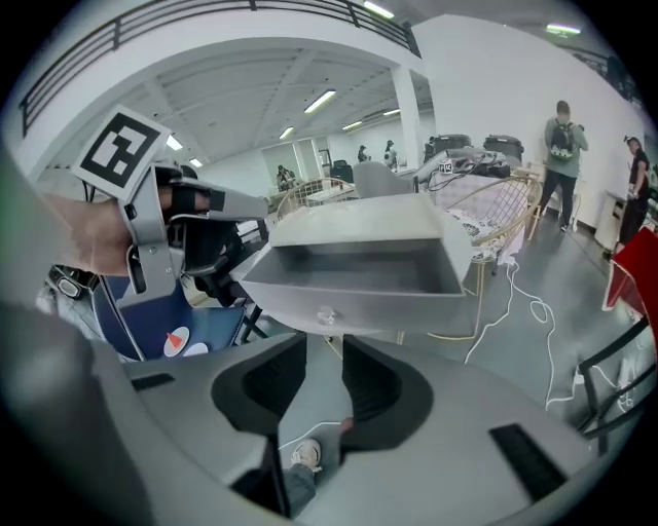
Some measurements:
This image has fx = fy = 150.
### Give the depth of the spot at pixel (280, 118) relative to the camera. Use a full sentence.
The z-distance from the camera to the spot at pixel (280, 118) is 335.7 cm.

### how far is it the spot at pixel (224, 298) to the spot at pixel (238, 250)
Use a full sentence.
From the spot at pixel (224, 298) to the spot at pixel (238, 250) it is 47.6 cm.

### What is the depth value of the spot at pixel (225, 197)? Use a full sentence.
From the viewpoint of this photo, the spot at pixel (225, 197) is 12.8 cm away.

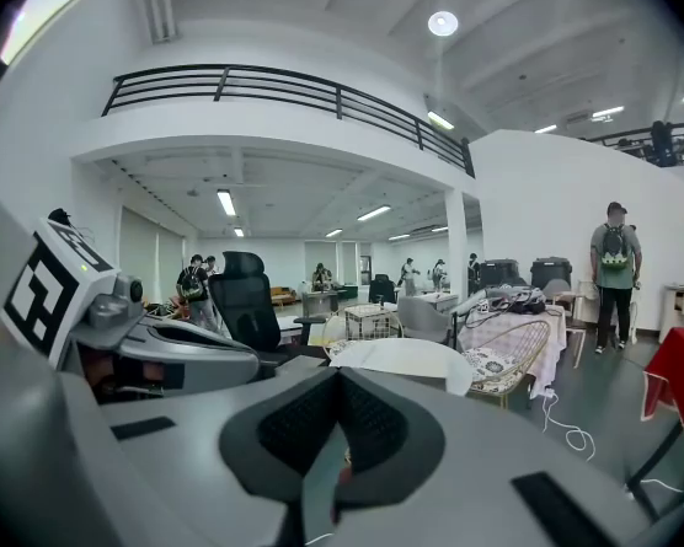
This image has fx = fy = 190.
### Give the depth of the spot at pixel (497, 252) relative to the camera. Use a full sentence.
The z-distance from the camera to the spot at pixel (497, 252) is 292.5 cm.

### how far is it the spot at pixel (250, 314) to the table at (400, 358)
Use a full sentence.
From the spot at pixel (250, 314) to the table at (400, 358) it is 95.3 cm.

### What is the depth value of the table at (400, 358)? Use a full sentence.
From the viewpoint of this photo, the table at (400, 358) is 51.6 cm away.

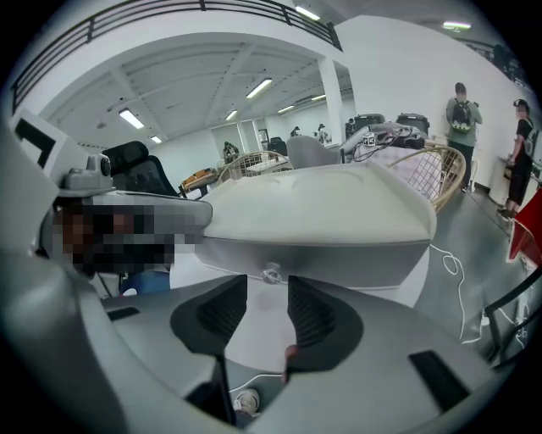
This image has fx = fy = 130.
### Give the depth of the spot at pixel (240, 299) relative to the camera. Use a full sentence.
The z-distance from the camera to the spot at pixel (240, 299) is 8.4 cm.

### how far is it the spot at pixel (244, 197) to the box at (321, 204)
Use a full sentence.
From the spot at pixel (244, 197) to the box at (321, 204) it is 8.6 cm.

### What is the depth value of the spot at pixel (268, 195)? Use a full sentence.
From the viewpoint of this photo, the spot at pixel (268, 195) is 14.4 cm away.

